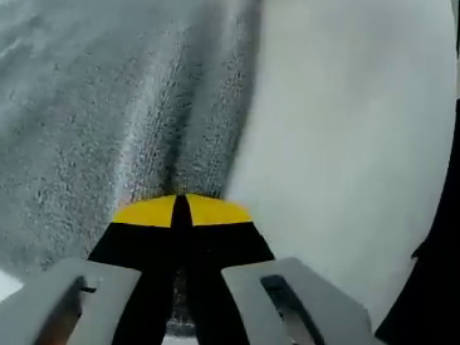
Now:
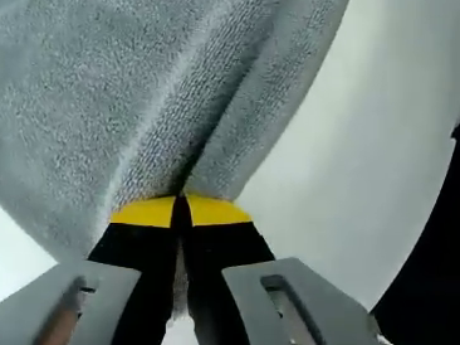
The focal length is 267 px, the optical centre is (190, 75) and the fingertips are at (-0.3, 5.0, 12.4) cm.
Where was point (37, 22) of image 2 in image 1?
[2, 81]
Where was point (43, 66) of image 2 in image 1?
[13, 115]
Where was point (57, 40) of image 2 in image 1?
[23, 92]
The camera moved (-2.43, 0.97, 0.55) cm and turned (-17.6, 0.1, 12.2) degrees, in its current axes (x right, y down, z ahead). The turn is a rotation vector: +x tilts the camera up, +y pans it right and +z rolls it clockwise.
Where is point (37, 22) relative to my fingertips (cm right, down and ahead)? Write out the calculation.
In image 1: (2, 81)
Lens distortion: too large to triangulate
Depth ~ 15.1 cm
Right of the camera ~ -10.0 cm
Down from the camera ~ -3.5 cm
From the fingertips = (right, down, depth) - fingertips = (-10.0, -3.5, 15.1) - (-0.3, 5.0, 12.4) = (-9.7, -8.5, 2.7) cm
Between the fingers? no
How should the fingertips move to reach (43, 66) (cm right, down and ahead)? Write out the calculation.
In image 1: (13, 115)
Lens distortion: too large to triangulate
Depth ~ 14.2 cm
Right of the camera ~ -8.8 cm
Down from the camera ~ -0.6 cm
From the fingertips = (right, down, depth) - fingertips = (-8.8, -0.6, 14.2) - (-0.3, 5.0, 12.4) = (-8.5, -5.6, 1.8) cm
Between the fingers? no
